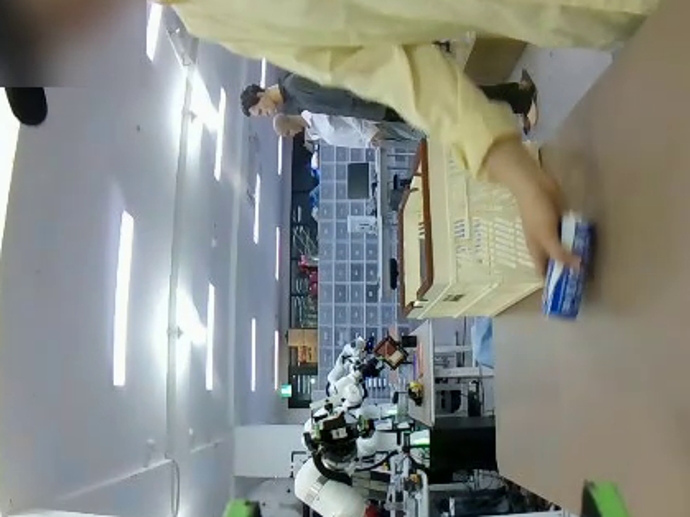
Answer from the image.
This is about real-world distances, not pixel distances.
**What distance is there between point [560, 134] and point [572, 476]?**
1.6 feet

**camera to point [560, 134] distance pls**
2.7 feet

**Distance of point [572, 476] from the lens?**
2.5 feet

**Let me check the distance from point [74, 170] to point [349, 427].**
6.1 feet

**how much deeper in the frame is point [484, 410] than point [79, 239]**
3.0 feet

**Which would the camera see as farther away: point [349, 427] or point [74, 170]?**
point [74, 170]

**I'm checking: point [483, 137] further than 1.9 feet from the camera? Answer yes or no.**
yes

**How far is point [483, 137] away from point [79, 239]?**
7.3 feet

